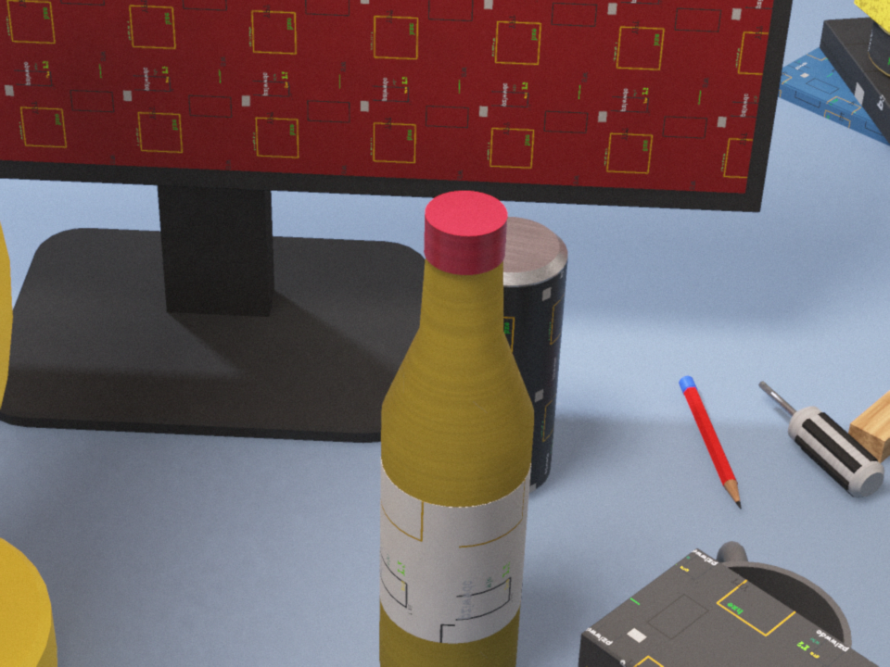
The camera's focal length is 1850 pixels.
What is the true 3D distance from the monitor at (333, 129) to the bottle at (455, 457)?
[A] 397 millimeters [B] 608 millimeters [C] 259 millimeters
C
What is the true 3D distance from the surface at (142, 391) to the pencil at (710, 437)?
[A] 579 millimeters [B] 286 millimeters
B
What is the true 3D distance from the screwdriver at (832, 447) to the surface at (393, 199)?
[A] 199 millimeters [B] 542 millimeters [C] 328 millimeters [D] 120 millimeters
C
What is the true 3D distance from the surface at (19, 664) to the surface at (405, 119)?
[A] 321 millimeters [B] 225 millimeters
A
